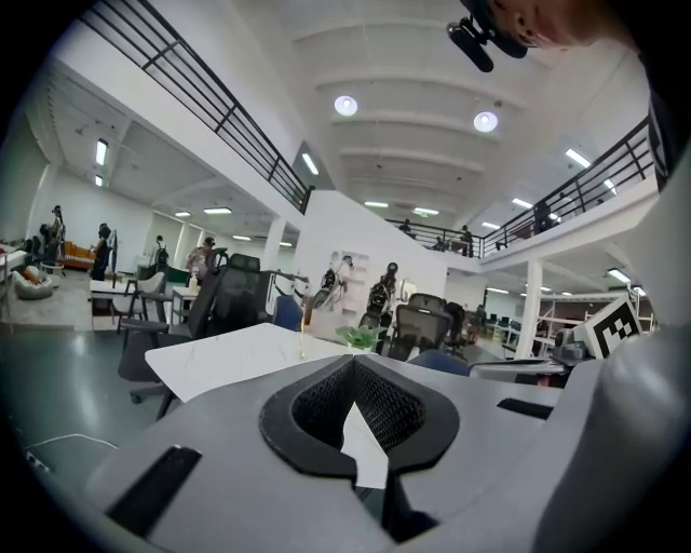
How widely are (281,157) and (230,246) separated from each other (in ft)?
14.72

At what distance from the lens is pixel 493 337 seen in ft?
16.59

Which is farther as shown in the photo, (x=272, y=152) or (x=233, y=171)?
(x=272, y=152)

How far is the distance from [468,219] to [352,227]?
18.605ft

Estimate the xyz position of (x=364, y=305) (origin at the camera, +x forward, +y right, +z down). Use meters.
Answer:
(3.572, 0.362, 0.646)

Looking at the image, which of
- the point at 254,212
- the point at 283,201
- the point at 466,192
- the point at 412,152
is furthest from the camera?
the point at 466,192

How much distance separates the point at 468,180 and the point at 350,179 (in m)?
4.81

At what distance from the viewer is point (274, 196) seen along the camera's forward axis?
307.6 centimetres

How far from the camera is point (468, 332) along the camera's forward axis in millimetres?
4497

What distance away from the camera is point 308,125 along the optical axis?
11.101 feet

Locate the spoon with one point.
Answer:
[301, 342]

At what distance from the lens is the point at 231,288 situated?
143.4cm

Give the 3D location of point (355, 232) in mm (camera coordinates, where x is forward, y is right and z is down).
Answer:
(3946, 190, -1072)

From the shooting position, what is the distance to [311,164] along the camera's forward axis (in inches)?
190.25

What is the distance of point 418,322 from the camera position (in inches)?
54.04

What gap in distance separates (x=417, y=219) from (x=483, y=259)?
4.57 meters

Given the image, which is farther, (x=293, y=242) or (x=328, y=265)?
(x=293, y=242)

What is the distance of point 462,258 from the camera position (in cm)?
467.9
